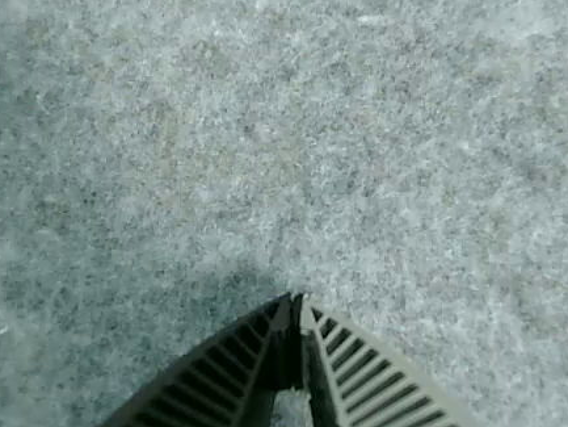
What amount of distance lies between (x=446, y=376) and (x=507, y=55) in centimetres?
7.3

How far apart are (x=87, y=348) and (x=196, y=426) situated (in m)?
0.063

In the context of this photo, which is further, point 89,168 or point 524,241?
point 89,168

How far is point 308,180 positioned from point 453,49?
4.5 centimetres

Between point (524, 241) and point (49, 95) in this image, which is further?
point (49, 95)

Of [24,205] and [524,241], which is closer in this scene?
[524,241]

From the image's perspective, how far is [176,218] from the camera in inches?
5.78

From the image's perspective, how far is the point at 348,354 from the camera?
11.1 centimetres

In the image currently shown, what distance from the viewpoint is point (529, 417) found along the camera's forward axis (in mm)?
123

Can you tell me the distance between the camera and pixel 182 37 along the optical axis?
0.496ft

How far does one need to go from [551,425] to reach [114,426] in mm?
89

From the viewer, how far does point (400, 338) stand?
0.132m

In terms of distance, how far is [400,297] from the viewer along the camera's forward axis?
0.435ft

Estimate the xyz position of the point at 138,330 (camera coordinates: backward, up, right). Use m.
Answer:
(-0.146, -0.028, -0.035)

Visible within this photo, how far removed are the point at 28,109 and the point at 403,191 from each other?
0.099 meters

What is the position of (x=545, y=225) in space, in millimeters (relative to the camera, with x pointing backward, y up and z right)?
(-127, -3, 57)

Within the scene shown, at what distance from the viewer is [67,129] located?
156 mm

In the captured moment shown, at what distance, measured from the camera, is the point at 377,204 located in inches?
5.35

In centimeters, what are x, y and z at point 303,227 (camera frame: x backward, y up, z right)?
(-13.9, -0.3, 0.5)

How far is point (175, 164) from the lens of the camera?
14.8 centimetres

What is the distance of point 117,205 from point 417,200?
0.242ft
